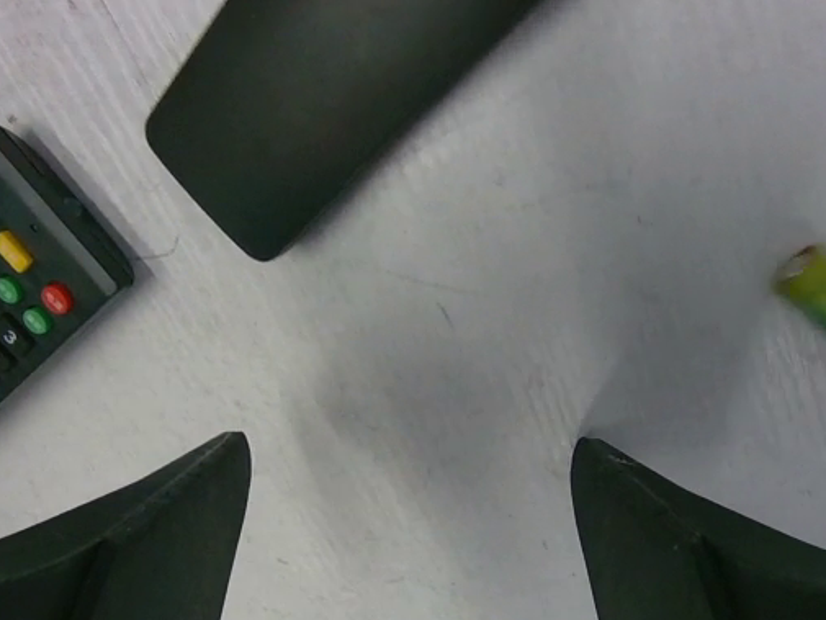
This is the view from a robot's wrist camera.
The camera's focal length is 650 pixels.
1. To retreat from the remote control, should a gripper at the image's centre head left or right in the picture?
Right
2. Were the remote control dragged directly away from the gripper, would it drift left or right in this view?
Left
